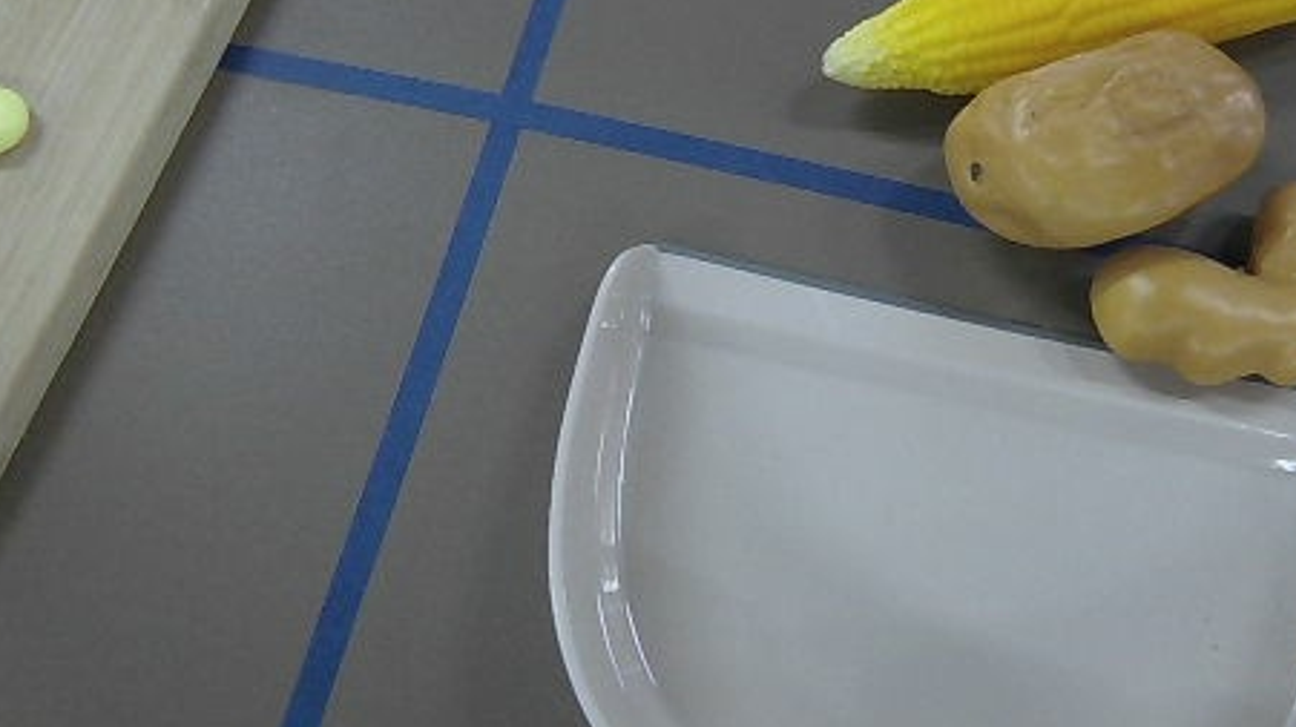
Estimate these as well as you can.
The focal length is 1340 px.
Is the pixel column number of the brown potato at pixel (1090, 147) lower than that of the image's centre column?

no

Would the brown potato sit on the left once the photo is rotated through 180 degrees?

yes

